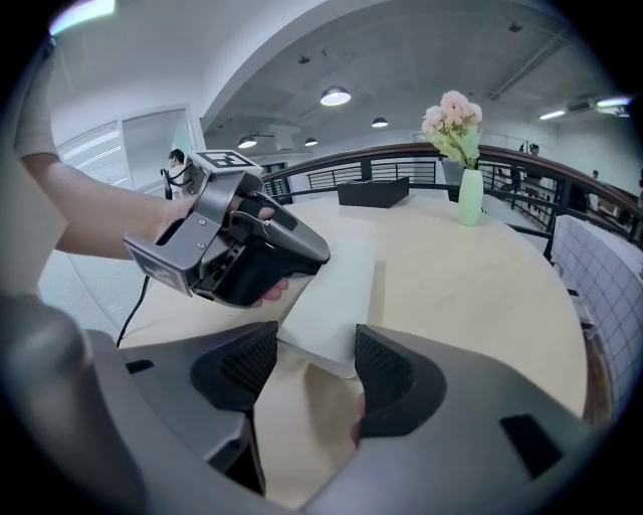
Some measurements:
So which is further, pixel (185,286) or pixel (353,231)? Reply in plain English. Out of pixel (185,286) and pixel (353,231), the one further from the camera is pixel (353,231).
camera to pixel (235,283) distance pls
Measure in centimetres. Reply in plain English. Pixel (235,283) sits 13.9 cm from the camera.
Taking pixel (243,227) as the reference, how far behind it is pixel (425,209) in depth, in centimetres? Reply in plain English. Along the optical axis, pixel (425,209) is offset behind pixel (243,227) by 24.5 cm.
What's the z-distance of pixel (274,255) from the camera, in centimetres? Reply in plain English. Pixel (274,255) sits 15.5 cm from the camera.
